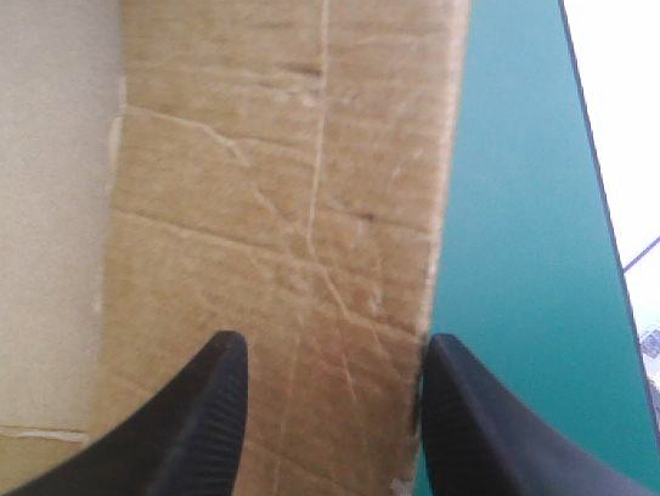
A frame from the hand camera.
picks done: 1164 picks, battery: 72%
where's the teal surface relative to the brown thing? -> next to it, on the right
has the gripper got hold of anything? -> No clear grip, the fingers are apart with the right one at the edge of the cardboard.
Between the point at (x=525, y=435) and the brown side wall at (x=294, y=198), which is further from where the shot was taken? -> The brown side wall at (x=294, y=198).
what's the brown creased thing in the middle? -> cardboard, looks like part of a box
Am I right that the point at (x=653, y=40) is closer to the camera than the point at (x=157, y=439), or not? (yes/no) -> No.
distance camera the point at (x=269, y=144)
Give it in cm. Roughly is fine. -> Approximately 14 centimetres.
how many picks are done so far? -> 1164 picks
